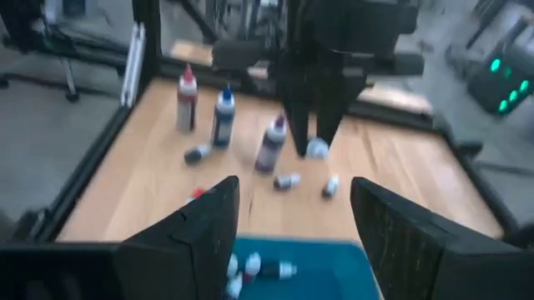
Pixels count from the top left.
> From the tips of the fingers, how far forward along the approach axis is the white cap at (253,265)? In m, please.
0.150 metres in the pointing direction.
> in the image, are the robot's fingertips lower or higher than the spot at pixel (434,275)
In the image, the robot's fingertips appear higher than the spot at pixel (434,275).
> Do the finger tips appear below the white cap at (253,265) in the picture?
No.
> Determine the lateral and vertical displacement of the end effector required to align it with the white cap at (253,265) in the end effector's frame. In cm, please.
It's 2.7 centimetres to the left and 17.9 centimetres down in the gripper's frame.
